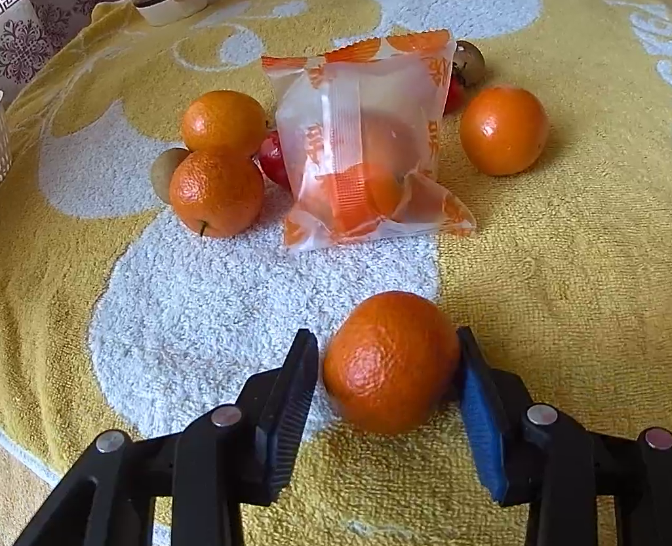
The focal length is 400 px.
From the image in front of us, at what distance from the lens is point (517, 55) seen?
206 millimetres

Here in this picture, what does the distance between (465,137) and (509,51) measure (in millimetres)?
115

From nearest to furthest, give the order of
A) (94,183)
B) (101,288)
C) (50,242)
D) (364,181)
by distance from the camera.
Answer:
(364,181) → (101,288) → (50,242) → (94,183)

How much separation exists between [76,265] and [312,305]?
0.14m

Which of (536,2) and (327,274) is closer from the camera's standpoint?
(327,274)

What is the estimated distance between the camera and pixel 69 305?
0.17 meters

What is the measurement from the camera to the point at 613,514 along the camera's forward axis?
0.08 meters

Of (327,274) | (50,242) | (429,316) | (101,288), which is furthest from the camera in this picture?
(50,242)

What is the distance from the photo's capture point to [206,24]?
0.33 meters

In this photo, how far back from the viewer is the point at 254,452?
7.5 cm

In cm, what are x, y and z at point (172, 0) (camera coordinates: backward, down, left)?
(-35.5, -29.9, 19.7)

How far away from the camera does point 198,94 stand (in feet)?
0.84

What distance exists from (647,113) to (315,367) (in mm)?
214

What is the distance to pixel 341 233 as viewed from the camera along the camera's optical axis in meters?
0.14

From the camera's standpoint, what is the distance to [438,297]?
137 mm

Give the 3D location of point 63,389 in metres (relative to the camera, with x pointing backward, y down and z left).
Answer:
(-0.143, 0.054, 0.121)

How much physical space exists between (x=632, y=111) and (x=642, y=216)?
80mm

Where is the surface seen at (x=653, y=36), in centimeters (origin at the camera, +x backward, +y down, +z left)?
(-19.8, -18.0, -24.2)

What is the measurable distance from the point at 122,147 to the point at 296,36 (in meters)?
0.15

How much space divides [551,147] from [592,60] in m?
0.10

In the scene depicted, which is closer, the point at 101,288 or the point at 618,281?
the point at 618,281

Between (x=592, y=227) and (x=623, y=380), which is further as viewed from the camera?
(x=592, y=227)

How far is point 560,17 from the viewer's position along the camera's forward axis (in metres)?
0.23
